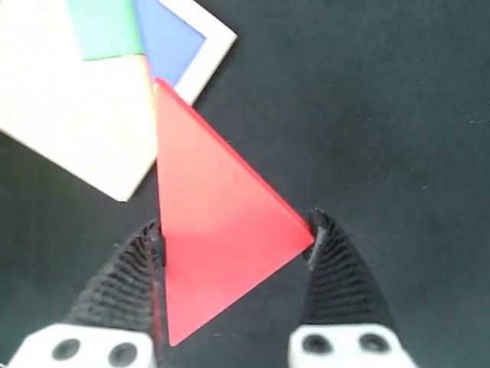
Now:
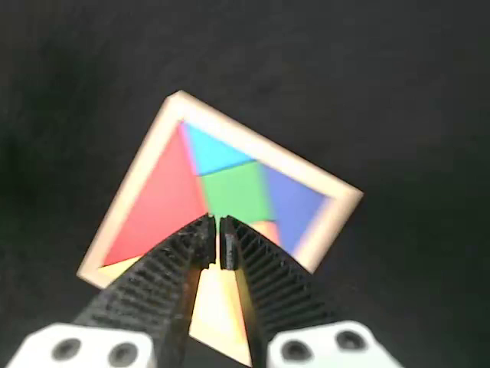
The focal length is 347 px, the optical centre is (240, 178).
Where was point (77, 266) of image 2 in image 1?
out of view
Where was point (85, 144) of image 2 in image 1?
out of view
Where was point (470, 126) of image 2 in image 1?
out of view
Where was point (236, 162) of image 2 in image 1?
out of view
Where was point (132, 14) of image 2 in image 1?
out of view
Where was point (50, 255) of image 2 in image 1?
out of view
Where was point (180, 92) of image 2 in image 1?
out of view
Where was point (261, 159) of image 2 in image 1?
out of view
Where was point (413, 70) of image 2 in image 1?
out of view
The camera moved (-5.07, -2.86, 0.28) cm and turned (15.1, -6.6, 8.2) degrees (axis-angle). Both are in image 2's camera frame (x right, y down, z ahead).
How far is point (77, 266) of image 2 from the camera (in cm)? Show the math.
In image 1: out of view, so can't triangulate
Depth by eye ≈ 21.9 cm
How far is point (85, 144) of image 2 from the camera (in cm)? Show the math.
In image 1: out of view, so can't triangulate
Depth by eye ≈ 21.4 cm
